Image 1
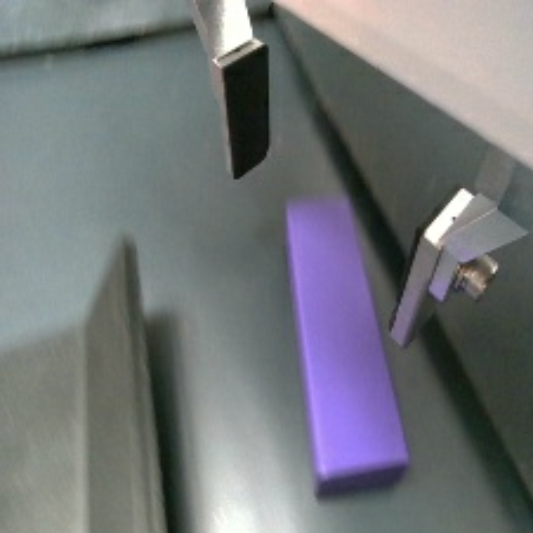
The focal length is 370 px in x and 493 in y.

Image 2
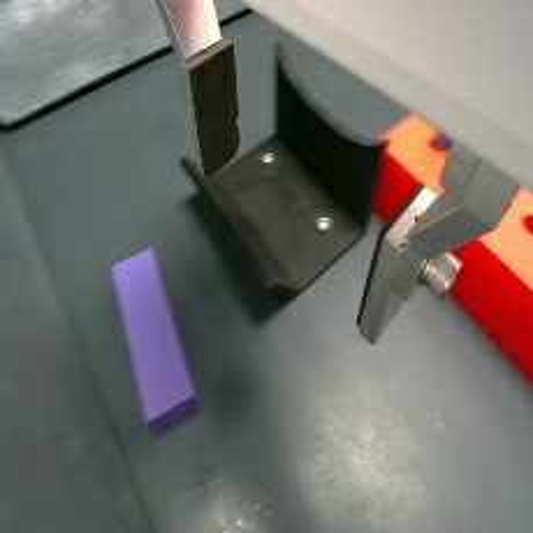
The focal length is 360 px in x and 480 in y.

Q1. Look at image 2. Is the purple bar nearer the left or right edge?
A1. Left.

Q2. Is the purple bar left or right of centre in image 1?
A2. Right.

